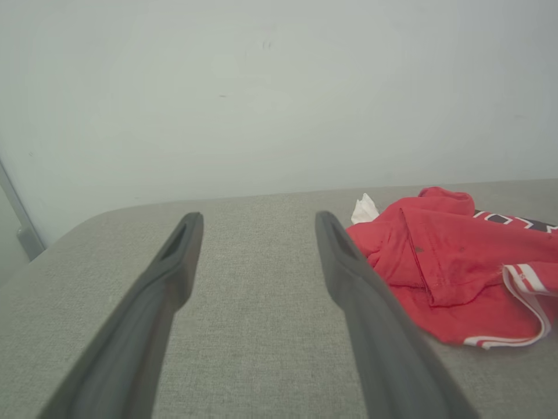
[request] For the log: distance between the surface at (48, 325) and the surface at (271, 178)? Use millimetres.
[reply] I'd say 520 millimetres.
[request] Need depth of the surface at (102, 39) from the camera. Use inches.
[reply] About 22.3 inches.
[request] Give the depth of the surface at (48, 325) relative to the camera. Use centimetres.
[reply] The depth is 28.2 centimetres.
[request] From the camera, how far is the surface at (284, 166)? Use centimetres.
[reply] Roughly 69.3 centimetres from the viewpoint.
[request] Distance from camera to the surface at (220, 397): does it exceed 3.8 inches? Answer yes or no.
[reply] yes
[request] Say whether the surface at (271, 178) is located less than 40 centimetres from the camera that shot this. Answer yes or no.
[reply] no
